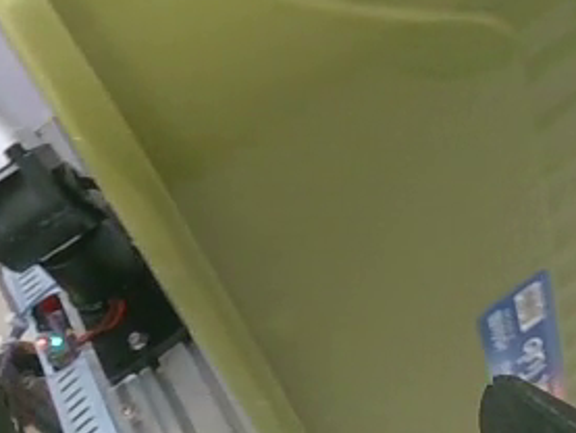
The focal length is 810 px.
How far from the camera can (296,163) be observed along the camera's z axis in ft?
0.610

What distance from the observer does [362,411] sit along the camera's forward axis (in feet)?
0.780

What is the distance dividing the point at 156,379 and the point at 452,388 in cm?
35.1

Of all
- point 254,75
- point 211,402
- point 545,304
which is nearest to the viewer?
point 254,75

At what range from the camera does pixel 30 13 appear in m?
0.151

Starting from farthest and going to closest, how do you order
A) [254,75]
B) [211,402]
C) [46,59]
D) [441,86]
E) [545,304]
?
[211,402] → [545,304] → [441,86] → [254,75] → [46,59]

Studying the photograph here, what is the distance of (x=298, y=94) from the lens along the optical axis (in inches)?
7.05

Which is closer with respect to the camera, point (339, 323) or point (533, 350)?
point (339, 323)

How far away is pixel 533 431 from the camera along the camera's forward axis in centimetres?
12.1

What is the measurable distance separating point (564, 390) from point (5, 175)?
39.5cm

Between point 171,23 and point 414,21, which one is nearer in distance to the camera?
point 171,23

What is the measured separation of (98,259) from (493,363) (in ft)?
1.324

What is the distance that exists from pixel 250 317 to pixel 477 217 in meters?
0.072

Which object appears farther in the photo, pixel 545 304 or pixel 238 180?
pixel 545 304

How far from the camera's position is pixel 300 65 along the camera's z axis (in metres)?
0.177

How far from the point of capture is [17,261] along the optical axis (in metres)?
0.563

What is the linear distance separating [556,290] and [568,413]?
0.154 meters

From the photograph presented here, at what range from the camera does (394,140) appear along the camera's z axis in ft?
0.649

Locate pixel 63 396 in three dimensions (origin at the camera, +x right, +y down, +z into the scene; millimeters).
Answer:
(-171, 137, 600)

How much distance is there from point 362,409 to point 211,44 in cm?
12.1

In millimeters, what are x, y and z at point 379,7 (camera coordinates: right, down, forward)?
(20, -45, 182)

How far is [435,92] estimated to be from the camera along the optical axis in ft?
0.650

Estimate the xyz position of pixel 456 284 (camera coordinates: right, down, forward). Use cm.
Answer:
(4.8, 2.0, 23.4)
